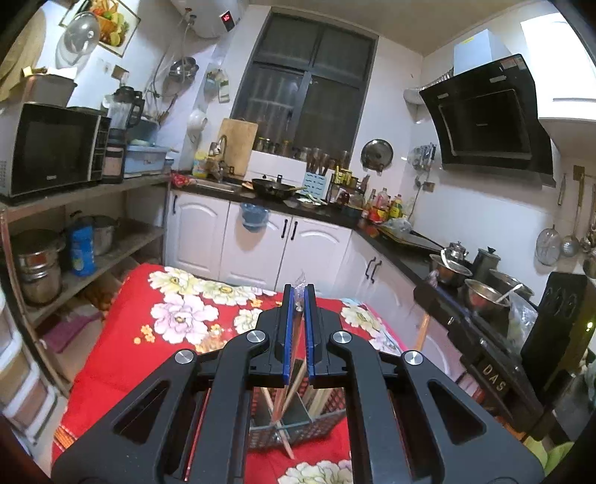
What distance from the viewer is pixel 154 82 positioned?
3.613 feet

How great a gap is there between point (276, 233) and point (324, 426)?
1260 mm

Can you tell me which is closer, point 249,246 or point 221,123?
point 249,246

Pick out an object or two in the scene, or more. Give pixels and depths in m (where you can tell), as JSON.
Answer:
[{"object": "crowded dark counter", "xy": [327, 213], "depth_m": 1.548}, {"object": "clear plastic wrapper", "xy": [299, 284]}, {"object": "dark mesh utensil basket", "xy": [327, 424]}, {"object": "microwave", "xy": [51, 149]}, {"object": "red floral cloth", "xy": [179, 317], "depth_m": 0.462}]

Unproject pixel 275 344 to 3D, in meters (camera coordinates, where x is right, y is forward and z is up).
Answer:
(-0.008, 0.075, -0.038)

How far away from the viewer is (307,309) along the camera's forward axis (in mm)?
98

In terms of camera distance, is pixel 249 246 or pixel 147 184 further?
pixel 249 246

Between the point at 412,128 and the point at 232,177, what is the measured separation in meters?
1.721

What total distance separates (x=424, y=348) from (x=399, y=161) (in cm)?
173.9

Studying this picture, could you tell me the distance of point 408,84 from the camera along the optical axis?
170.7cm

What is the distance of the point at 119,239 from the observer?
0.998 m

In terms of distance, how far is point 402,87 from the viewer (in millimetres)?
1718

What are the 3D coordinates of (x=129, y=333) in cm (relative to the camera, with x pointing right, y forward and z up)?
(-35.6, 35.7, -20.3)

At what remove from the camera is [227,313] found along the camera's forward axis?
52.5 centimetres

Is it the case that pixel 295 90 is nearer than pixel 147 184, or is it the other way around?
pixel 147 184

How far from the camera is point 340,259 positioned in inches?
60.84

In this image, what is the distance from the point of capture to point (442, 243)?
1.306m

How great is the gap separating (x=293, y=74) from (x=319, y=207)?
4.419ft
